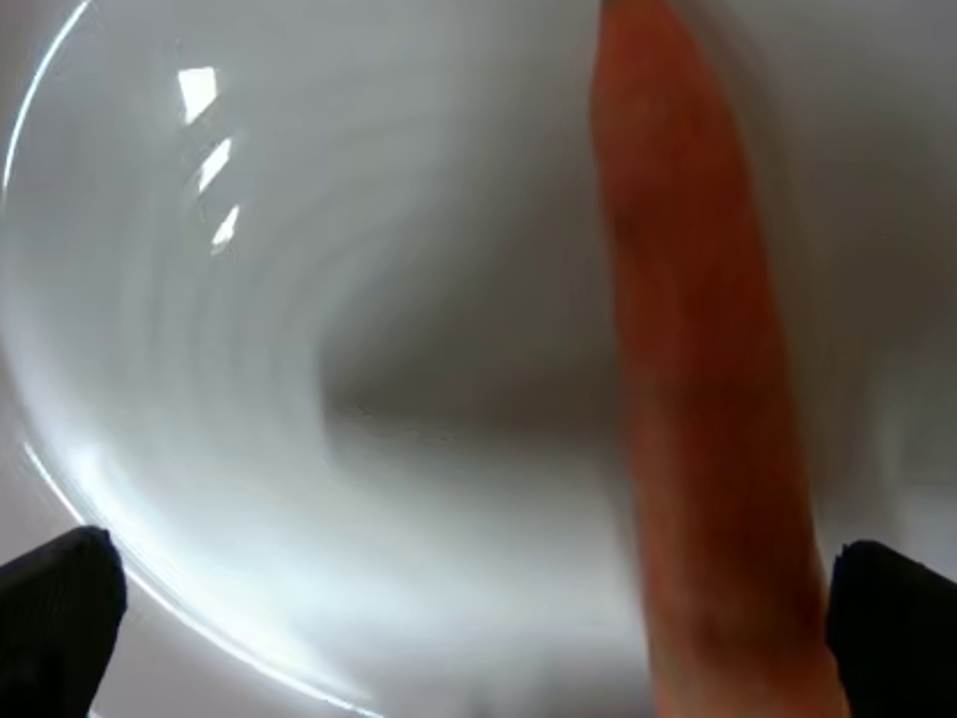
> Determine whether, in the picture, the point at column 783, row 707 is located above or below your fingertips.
below
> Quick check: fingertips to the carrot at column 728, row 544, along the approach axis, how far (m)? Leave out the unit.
0.006
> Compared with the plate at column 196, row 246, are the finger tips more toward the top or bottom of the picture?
bottom
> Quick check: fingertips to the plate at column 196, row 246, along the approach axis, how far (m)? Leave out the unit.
0.035
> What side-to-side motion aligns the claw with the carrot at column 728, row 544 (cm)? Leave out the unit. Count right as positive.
3.5
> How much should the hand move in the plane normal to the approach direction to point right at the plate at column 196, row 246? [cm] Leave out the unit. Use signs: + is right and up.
(-4.2, 3.1)
